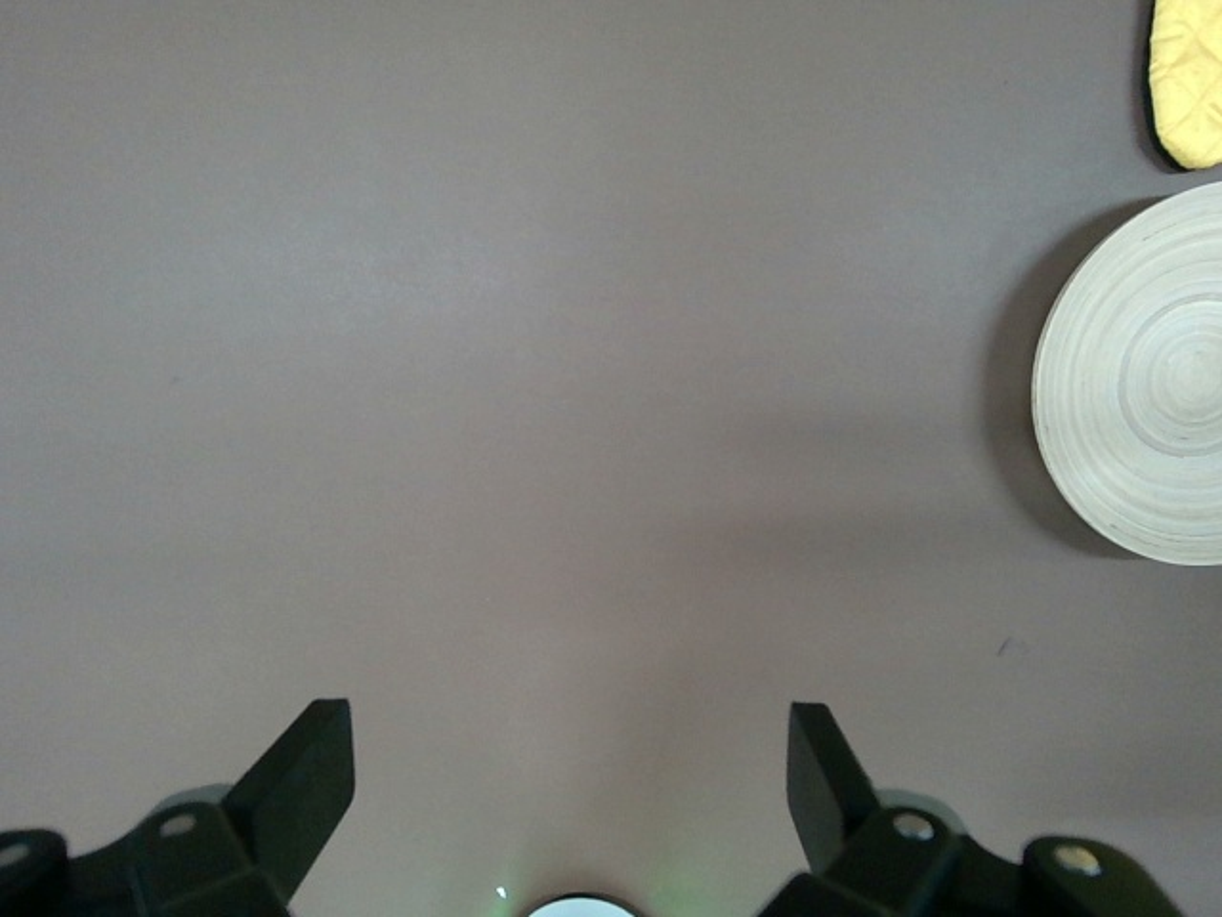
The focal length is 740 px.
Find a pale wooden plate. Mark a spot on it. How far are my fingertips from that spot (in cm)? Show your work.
Where the fingertips would meet: at (570, 746), depth: about 16.4 cm
Pale wooden plate: at (1146, 373), depth: about 59.4 cm
Ahead = object depth - fingertip depth = 59.4 - 16.4 = 43.0 cm
Right of the fingertips: about 43.9 cm
Down from the fingertips: about -13.8 cm
Straight-line distance = sqrt(ahead^2 + right^2 + down^2) = sqrt(43.0^2 + 43.9^2 + (-13.8)^2) = 63.0 cm
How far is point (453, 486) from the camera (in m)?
0.632
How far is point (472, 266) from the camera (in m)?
0.600
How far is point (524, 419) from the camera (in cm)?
62.2
